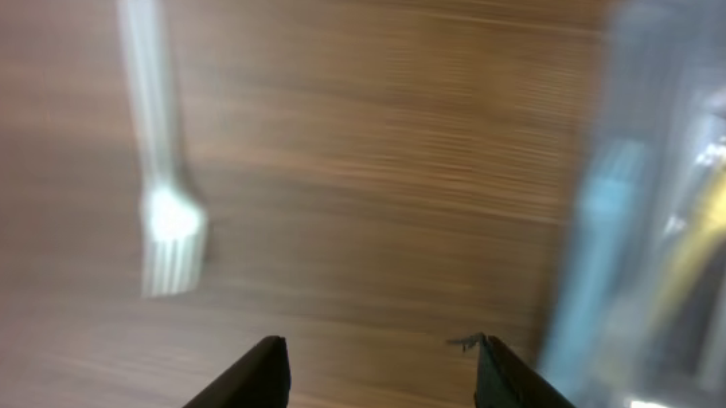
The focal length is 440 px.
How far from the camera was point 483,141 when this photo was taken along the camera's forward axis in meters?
0.245

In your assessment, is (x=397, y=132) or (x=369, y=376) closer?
(x=397, y=132)

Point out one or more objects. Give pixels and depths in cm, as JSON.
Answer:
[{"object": "white plastic fork", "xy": [155, 148], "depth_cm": 25.8}]

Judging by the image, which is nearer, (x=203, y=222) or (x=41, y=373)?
(x=203, y=222)

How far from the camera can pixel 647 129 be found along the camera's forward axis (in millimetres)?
238

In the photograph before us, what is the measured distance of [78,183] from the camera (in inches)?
10.40

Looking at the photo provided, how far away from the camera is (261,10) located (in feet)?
0.799

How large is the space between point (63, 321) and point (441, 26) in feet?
0.941

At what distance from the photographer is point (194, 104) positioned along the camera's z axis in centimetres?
25.3

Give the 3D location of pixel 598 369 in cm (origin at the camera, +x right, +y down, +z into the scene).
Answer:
(14.5, 10.2, 25.8)

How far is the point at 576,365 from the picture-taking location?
259mm

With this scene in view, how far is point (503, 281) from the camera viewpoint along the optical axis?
255 millimetres

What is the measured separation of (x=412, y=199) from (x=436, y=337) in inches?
3.38

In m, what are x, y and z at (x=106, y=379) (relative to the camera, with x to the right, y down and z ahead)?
(-0.160, 0.110, 0.280)

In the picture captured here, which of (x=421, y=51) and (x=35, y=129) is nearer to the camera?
(x=421, y=51)

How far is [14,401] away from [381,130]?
0.287 metres

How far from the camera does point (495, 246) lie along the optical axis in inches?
9.95
